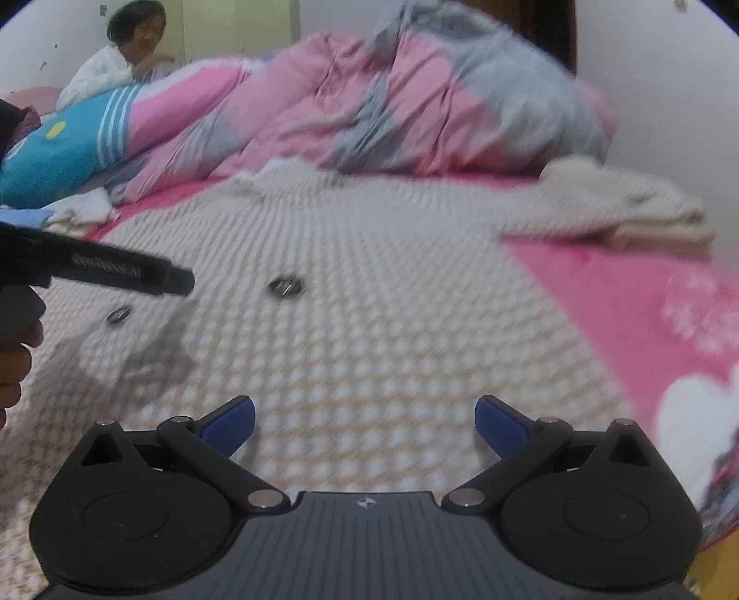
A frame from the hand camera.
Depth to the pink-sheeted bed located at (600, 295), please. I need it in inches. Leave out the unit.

9.8

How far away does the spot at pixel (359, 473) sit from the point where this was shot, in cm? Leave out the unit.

13.1

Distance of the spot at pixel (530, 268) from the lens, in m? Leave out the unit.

0.289

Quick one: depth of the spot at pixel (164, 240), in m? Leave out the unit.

0.386

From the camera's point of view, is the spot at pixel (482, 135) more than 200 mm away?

yep

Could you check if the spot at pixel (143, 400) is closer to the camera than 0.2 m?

yep

